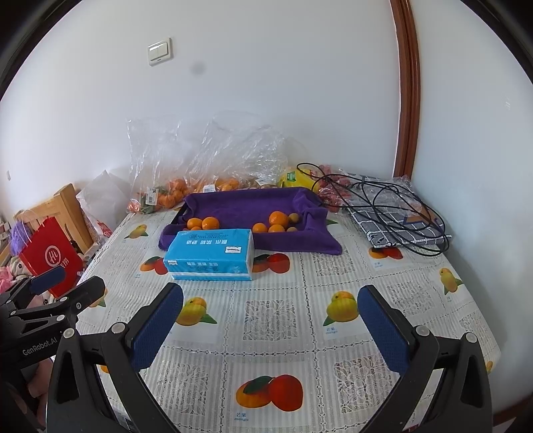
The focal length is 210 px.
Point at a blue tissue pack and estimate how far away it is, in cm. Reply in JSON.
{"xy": [197, 254], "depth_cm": 33.3}
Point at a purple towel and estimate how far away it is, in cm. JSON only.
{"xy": [237, 209], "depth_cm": 55.2}
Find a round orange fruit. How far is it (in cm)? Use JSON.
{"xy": [210, 223], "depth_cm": 44.5}
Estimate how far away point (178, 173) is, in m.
0.623
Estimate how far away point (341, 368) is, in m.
0.211
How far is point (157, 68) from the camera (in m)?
0.450
